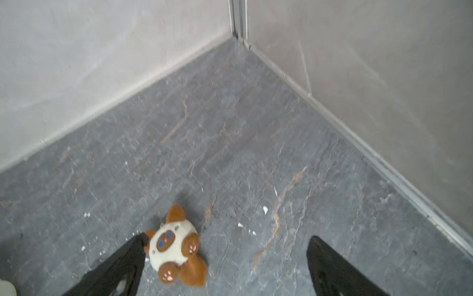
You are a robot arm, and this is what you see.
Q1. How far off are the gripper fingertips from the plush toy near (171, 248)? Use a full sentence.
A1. The plush toy near (171, 248) is located 18.4 cm from the end effector's fingertips.

